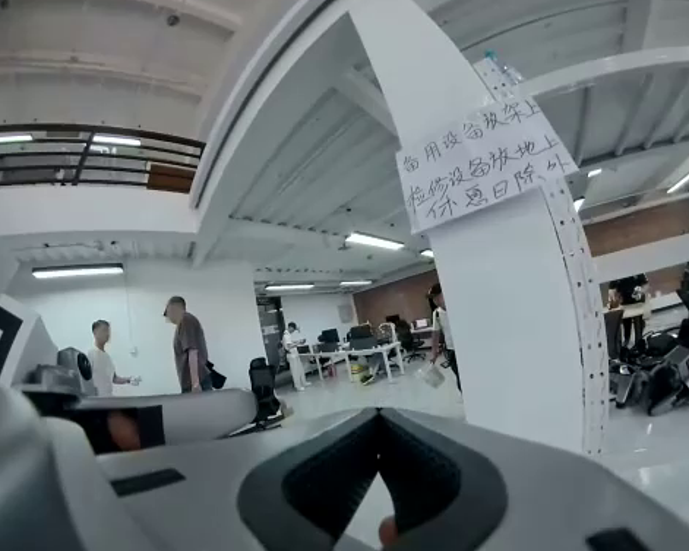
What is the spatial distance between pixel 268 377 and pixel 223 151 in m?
2.794

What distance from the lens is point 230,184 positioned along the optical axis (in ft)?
5.297

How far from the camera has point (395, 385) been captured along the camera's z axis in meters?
3.902

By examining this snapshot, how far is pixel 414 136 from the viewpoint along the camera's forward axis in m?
0.415

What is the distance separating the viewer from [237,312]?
3.487 m

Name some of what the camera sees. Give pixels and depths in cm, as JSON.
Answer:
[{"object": "handwritten paper sign", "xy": [483, 161], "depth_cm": 30.5}]

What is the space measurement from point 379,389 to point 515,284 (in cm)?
420.1

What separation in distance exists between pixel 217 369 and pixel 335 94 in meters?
3.626

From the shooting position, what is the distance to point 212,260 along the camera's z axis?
3411 mm

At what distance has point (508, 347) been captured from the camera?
0.281m

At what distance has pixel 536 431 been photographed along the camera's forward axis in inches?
8.93

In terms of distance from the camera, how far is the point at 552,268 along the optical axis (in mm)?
241

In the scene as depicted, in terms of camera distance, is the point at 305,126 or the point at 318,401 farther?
the point at 318,401

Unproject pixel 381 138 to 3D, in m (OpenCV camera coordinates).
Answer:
(0.281, -1.190, 1.734)

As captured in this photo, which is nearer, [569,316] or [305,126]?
[569,316]

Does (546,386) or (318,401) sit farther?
(318,401)

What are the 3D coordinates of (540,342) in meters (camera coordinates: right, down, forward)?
(0.297, 0.099, 0.246)

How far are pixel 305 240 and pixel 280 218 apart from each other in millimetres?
562
